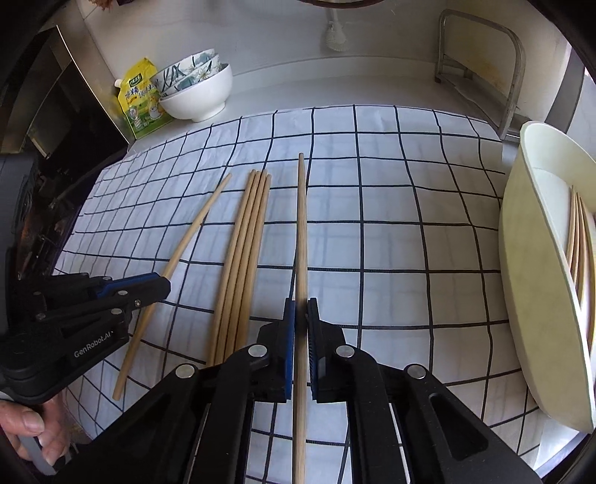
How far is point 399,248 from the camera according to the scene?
15.1 centimetres

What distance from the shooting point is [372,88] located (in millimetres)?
282

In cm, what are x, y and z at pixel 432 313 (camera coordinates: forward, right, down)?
(12.6, 8.6, 3.8)

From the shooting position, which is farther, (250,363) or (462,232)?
(462,232)

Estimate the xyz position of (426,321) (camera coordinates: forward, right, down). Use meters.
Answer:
(0.125, 0.081, 0.043)

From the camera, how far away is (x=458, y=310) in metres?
0.12

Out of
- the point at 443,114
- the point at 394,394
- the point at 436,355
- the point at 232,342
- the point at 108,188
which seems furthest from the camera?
the point at 108,188

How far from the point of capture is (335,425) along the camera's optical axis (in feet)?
0.35

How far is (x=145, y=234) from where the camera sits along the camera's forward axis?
0.695 feet

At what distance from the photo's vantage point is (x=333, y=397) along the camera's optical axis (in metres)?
0.07

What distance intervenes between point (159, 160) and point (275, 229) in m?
0.25

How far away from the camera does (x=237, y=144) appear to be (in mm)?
245

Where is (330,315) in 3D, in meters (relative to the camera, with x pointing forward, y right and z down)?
(0.141, 0.020, 0.039)

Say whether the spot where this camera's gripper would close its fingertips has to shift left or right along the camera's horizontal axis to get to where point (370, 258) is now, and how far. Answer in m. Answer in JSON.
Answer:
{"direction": "right", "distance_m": 0.048}

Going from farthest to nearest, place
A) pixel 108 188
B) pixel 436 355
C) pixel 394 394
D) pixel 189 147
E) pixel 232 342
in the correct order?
pixel 108 188 > pixel 189 147 > pixel 232 342 > pixel 436 355 > pixel 394 394

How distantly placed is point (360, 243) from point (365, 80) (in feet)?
1.09

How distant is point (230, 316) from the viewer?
0.486ft

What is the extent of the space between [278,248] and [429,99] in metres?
0.33

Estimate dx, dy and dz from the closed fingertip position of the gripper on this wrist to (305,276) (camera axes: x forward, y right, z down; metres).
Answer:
(0.006, 0.003, -0.023)

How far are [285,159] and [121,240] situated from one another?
0.22m

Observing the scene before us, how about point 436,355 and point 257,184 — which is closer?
point 436,355

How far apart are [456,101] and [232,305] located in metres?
0.42

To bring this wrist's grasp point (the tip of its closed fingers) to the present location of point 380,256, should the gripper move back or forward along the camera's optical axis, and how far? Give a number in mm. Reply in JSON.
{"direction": "forward", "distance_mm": 23}

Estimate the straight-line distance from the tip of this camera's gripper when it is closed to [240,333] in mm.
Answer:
45

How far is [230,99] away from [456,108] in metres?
0.39

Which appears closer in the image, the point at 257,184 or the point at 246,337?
the point at 246,337

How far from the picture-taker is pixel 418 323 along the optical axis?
12.6 centimetres
